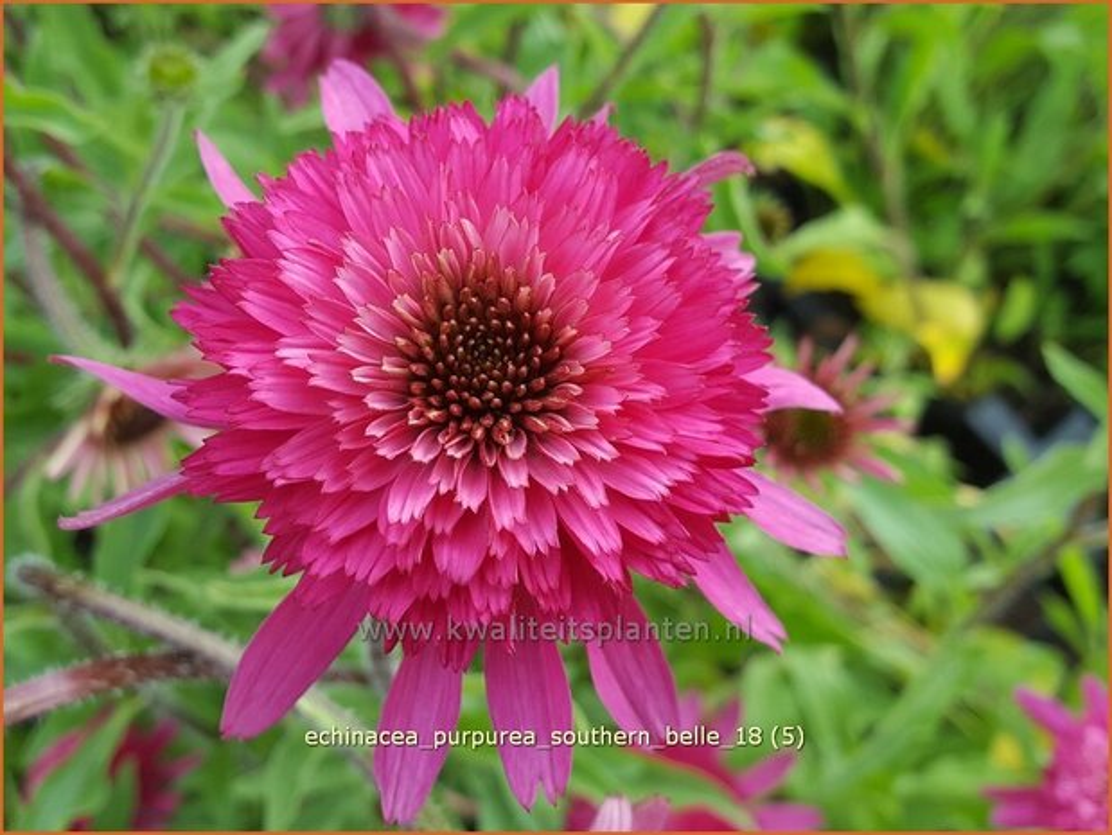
Can you measure the flower center disc seen at (487, 363) to the pink coneflower flower seen at (478, 412) (centimeters)?
=> 0.6 centimetres
Point (299, 2) or the flower stem seen at (178, 638): which one is farther away from the camera?
=> point (299, 2)
which one is more distant point (936, 571) or the flower center disc seen at (487, 363)
=> point (936, 571)
Compare the pink petal seen at (424, 717) with the green leaf seen at (911, 532): which one is closer to the camera?
=> the pink petal
What is the depth value of the pink coneflower flower seen at (478, 412) (centimeters)?
=> 19.4 centimetres
